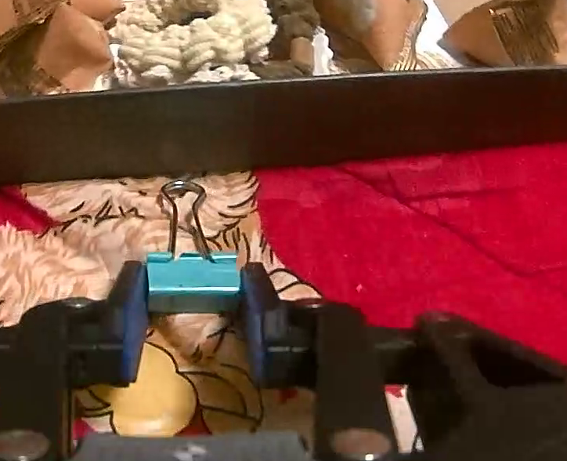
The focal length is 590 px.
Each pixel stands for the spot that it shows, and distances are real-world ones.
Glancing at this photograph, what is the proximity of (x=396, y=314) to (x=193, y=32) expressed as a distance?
0.338ft

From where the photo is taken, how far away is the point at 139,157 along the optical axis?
0.574 feet

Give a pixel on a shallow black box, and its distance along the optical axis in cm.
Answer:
(324, 124), 17.9 cm

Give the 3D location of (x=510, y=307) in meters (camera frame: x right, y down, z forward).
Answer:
(0.074, 0.027, 0.180)

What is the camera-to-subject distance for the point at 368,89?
16.8 cm

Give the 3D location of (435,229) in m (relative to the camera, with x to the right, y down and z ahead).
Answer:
(0.050, 0.001, 0.190)

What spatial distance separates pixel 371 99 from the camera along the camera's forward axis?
0.565 feet

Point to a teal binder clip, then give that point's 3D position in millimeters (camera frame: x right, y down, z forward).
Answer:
(193, 281), at (-22, 13, 144)

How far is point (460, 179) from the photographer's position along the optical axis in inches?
7.88

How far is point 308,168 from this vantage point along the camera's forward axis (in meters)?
0.196

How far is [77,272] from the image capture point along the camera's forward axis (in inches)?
6.59

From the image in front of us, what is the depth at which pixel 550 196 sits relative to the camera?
204 millimetres

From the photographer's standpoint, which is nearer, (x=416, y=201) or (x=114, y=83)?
(x=114, y=83)

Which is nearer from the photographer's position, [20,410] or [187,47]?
[20,410]

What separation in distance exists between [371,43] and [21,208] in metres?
0.135

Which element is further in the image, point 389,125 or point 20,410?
point 389,125

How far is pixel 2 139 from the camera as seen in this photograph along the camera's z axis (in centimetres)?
15.7

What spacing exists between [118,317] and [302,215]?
0.094m

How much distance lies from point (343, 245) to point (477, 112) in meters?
0.064
